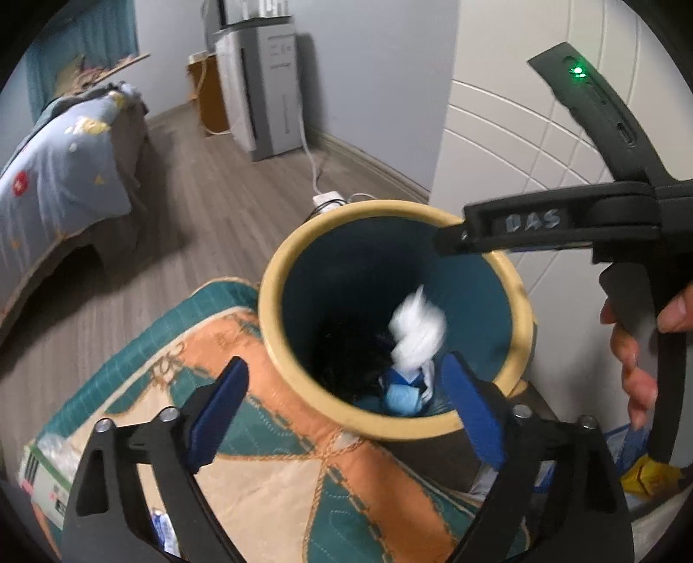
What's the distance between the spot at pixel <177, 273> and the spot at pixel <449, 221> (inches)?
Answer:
25.4
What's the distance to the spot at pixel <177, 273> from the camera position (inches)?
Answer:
23.6
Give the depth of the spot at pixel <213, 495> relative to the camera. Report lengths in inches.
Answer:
5.7
